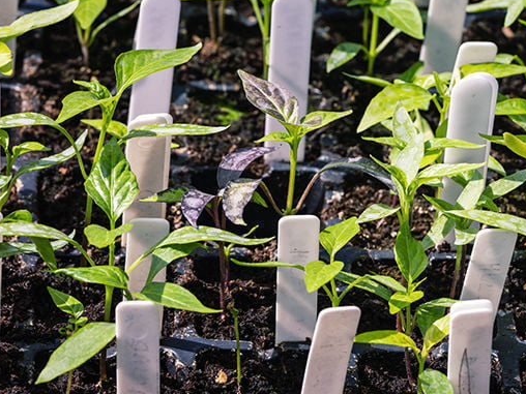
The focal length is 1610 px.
Tell me the width of the young plant at pixel <291, 123> in the real world.
A) 0.011 m
B) 0.023 m
C) 0.049 m
D) 0.005 m
-> C
What distance is the broad green leaf at pixel <15, 26> from the camera at?
A) 0.315 m
B) 0.674 m
-> B
